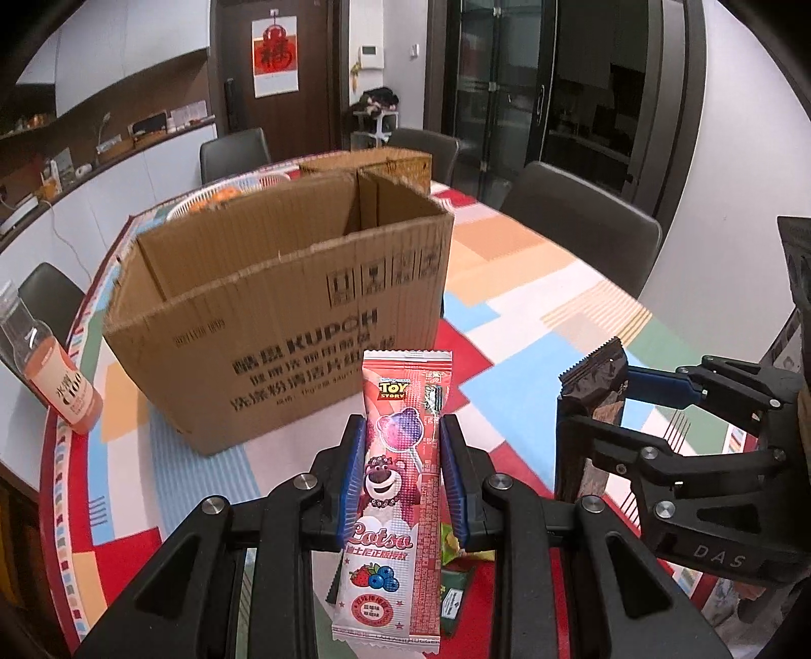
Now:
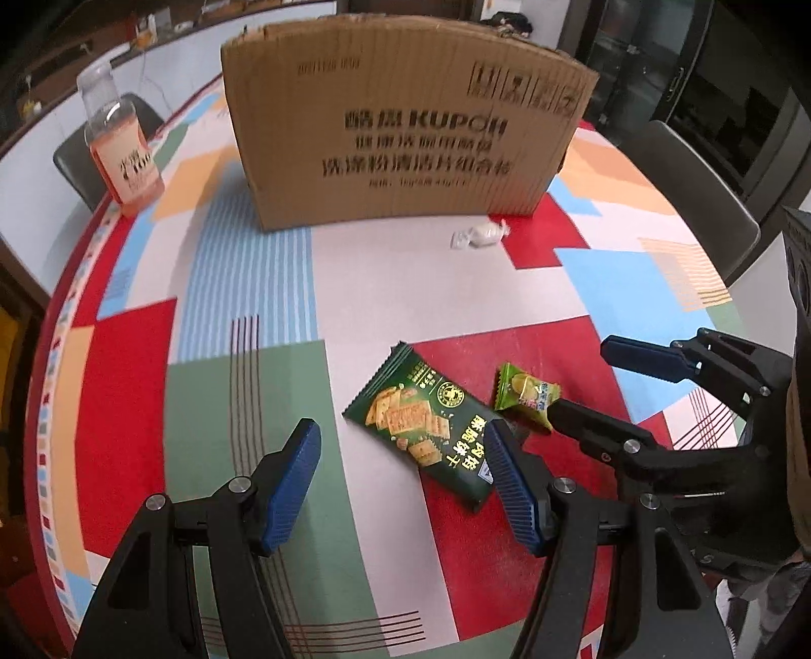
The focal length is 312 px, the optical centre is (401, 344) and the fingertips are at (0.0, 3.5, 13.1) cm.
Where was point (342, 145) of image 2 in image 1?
[241, 387]
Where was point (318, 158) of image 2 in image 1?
[225, 401]
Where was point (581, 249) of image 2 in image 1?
[486, 371]
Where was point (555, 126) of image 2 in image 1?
[424, 288]
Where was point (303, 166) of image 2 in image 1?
[216, 410]
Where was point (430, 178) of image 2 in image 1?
[326, 380]
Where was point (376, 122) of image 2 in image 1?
[261, 361]
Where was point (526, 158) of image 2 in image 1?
[407, 326]
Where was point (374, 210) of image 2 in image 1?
[289, 418]
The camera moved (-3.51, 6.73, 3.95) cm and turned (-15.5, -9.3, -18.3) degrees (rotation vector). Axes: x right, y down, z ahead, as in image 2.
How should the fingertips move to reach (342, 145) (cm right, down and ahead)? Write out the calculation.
Match in image 1: (241, 387)
Lens distortion: too large to triangulate
Depth by eye ≈ 16.0 cm
Right of the camera ≈ -3.6 cm
Down from the camera ≈ -12.2 cm
From the fingertips = (right, down, depth) - fingertips = (-3.6, -12.2, 16.0) - (0.0, 3.5, 13.1) = (-3.6, -15.7, 2.9) cm
Would the fingertips close on that exact spot? no
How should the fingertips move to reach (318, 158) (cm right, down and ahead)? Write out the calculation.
Match in image 1: (225, 401)
Lens distortion: too large to triangulate
Depth by eye ≈ 16.5 cm
Right of the camera ≈ -5.2 cm
Down from the camera ≈ -11.7 cm
From the fingertips = (right, down, depth) - fingertips = (-5.2, -11.7, 16.5) - (0.0, 3.5, 13.1) = (-5.2, -15.2, 3.4) cm
Would the fingertips close on that exact spot? no
